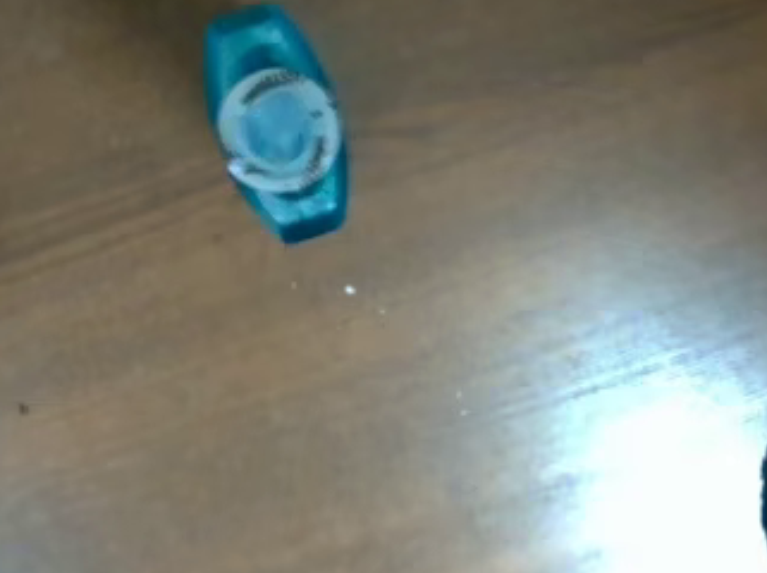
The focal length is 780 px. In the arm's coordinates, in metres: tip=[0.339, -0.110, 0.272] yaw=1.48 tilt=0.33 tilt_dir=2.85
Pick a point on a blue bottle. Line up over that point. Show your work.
Blue bottle: pixel (275, 118)
Going straight down, the gripper lands at: (294, 214)
Error right in the image ≈ -0.007 m
Error up in the image ≈ 0.046 m
Image right, in the arm's axes = (cos(yaw), sin(yaw)) = (cos(1.48), sin(1.48)) = (0.091, 0.996)
Image up, in the arm's axes = (-sin(yaw), cos(yaw)) = (-0.996, 0.091)
Move = error right · image right + error up · image up = -0.007 · (0.091, 0.996) + 0.046 · (-0.996, 0.091) = (-0.046, -0.003) m
New position = tip + move = (0.339, -0.110) + (-0.046, -0.003) = (0.293, -0.113) m
Length of the move = √((-0.046)² + (-0.003)²) = 0.046 m
Lined up before moving (within 0.02 m)? 0.046 ≥ 0.02, so no
